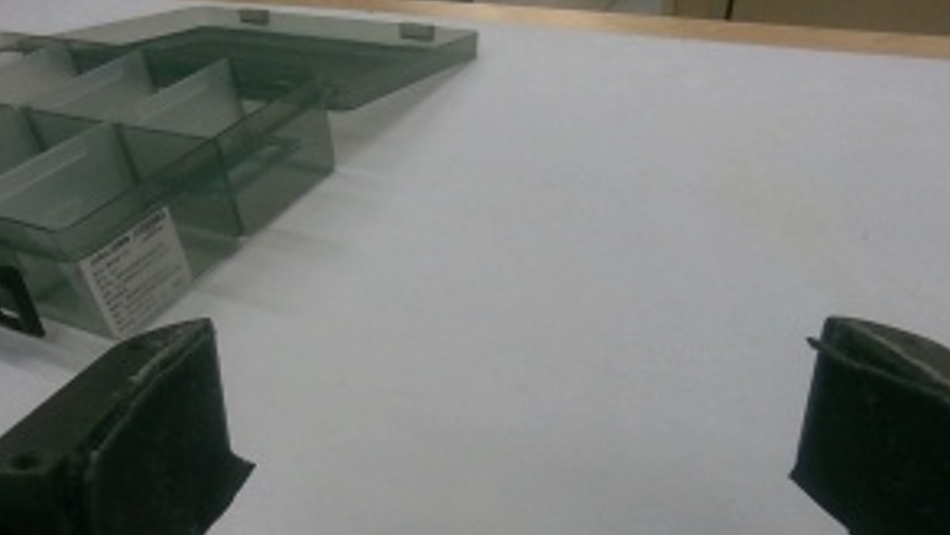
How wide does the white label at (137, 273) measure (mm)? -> approximately 33 millimetres
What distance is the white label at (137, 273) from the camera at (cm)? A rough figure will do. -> approximately 21 centimetres
